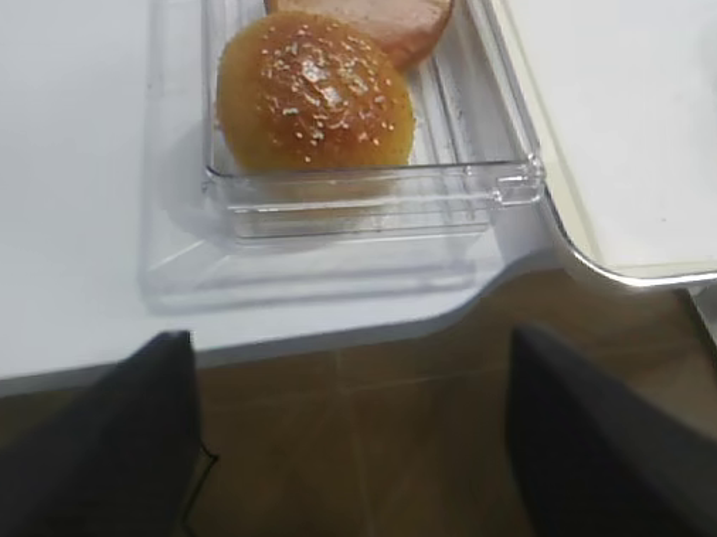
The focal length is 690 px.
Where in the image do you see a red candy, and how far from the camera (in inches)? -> I don't see the red candy anywhere in the frame.
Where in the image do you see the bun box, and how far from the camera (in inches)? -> (359, 176), 10.4 inches
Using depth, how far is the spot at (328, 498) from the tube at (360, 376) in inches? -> I don't see a tube.
